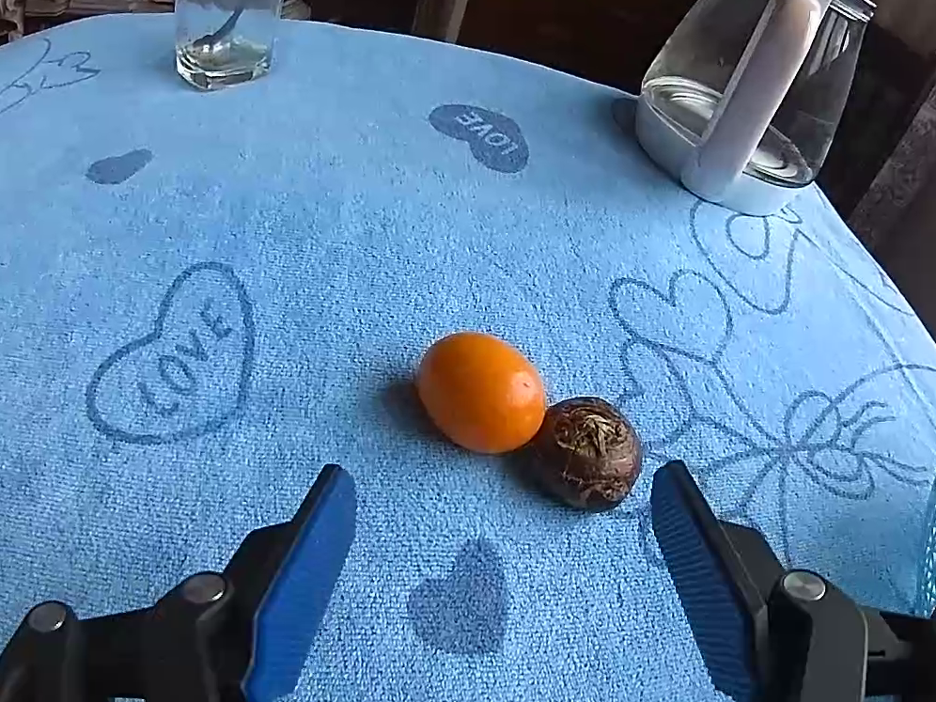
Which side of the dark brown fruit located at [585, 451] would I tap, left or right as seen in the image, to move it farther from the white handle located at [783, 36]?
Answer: Right.
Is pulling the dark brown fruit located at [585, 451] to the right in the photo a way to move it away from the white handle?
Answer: No.
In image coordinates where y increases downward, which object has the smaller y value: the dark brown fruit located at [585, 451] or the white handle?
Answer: The white handle.
